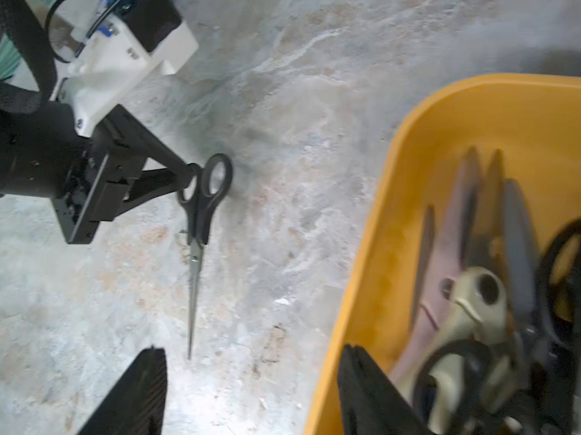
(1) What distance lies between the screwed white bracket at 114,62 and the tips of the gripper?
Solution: 7.4in
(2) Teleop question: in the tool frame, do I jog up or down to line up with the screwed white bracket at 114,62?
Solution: up
